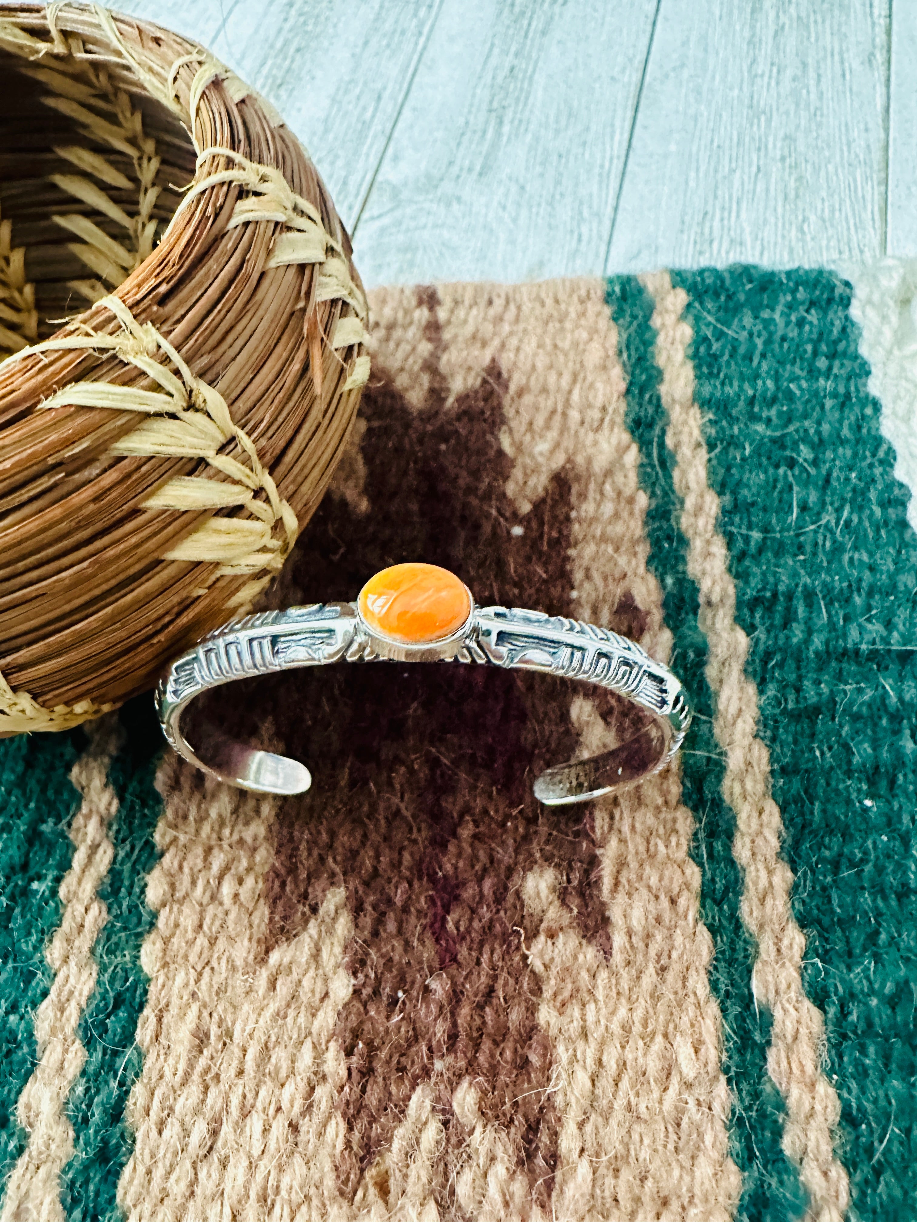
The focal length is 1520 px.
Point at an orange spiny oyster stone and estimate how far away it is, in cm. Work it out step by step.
Pixel: (414, 604)
Edge pixels: (357, 602), (470, 605)
Span in the image = √((470 - 357)² + (605 - 602)²) = 113 px
True span ≈ 1.3 cm
Distance = focal length · true span / span in the image = 1520 · 1.3 / 113 = 17.5 cm
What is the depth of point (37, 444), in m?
0.167
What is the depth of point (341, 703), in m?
0.220
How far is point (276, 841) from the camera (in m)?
0.209
